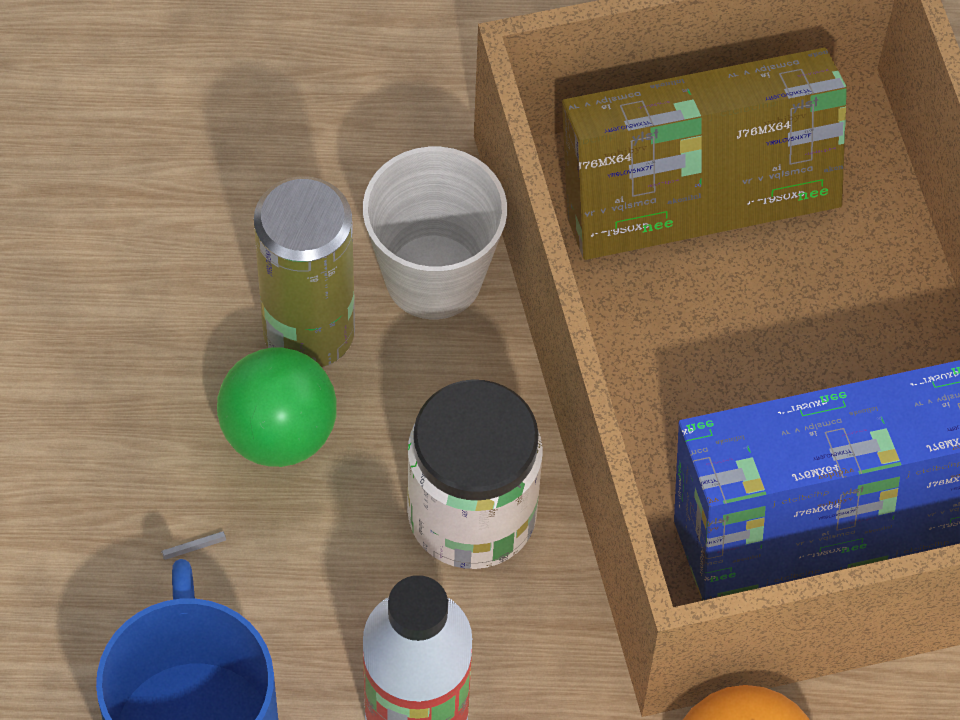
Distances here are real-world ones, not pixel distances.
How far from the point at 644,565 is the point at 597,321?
23.7 cm

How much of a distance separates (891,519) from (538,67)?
1.093 ft

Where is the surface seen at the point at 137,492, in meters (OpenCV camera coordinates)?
(-0.192, 0.074, 1.745)

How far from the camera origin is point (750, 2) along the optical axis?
70.18 inches

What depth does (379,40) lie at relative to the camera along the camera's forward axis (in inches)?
74.38

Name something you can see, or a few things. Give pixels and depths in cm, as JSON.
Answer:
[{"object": "box", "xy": [704, 152], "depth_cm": 176.9}, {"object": "can", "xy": [306, 268], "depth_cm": 167.5}]

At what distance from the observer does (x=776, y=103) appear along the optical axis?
1.757 meters

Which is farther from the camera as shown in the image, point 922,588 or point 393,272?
point 393,272

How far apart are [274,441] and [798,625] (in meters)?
0.306

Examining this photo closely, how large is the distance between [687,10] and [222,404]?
348 millimetres

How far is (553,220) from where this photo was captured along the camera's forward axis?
5.560 ft

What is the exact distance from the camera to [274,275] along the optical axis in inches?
66.61

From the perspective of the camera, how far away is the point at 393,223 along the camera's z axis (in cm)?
179.5

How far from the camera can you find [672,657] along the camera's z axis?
1621 millimetres

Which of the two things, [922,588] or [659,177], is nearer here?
[922,588]

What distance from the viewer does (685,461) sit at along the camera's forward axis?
65.79 inches

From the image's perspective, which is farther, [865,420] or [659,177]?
[659,177]

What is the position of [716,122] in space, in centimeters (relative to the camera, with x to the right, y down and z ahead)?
(13.3, -13.4, 175.6)
